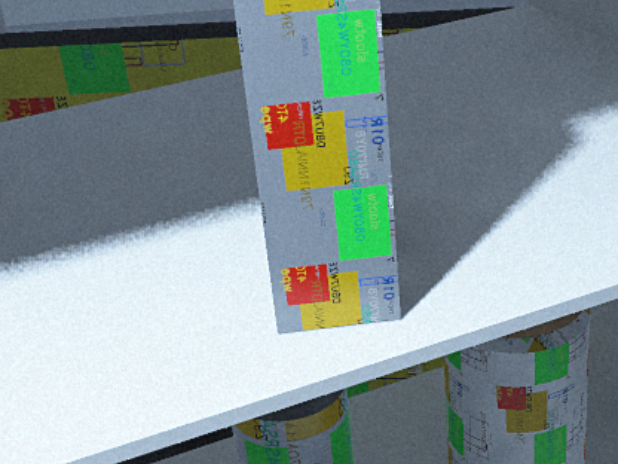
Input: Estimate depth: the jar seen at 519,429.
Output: 0.532 m
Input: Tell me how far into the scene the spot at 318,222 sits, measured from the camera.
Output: 0.337 m
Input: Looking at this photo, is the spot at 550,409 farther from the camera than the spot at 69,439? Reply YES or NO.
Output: YES
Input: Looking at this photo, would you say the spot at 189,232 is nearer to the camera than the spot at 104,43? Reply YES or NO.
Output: YES
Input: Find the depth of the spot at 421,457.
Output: 0.642 m
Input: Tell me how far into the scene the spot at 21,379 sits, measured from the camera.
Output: 0.348 m
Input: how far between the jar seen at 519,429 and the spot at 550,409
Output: 0.018 m
